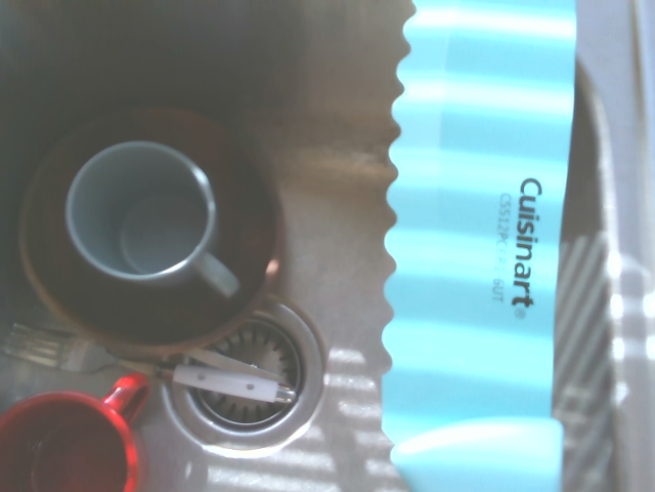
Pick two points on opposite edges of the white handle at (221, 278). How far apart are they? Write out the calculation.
Actual size ≈ 3.3 cm
Edge pixels: (199, 257), (235, 292)
Size in pixels = √((235 - 199)² + (292 - 257)²) = 50 px
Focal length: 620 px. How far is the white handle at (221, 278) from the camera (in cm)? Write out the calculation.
Distance = focal length × actual size / size in pixels = 620 × 3.3 / 50 = 40.9 cm
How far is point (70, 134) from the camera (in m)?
0.444
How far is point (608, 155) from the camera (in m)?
0.294
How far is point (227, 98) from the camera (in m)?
0.476
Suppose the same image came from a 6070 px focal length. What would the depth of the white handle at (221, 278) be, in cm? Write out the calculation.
Distance = focal length × actual size / size in pixels = 6070 × 3.3 / 50 = 400.6 cm
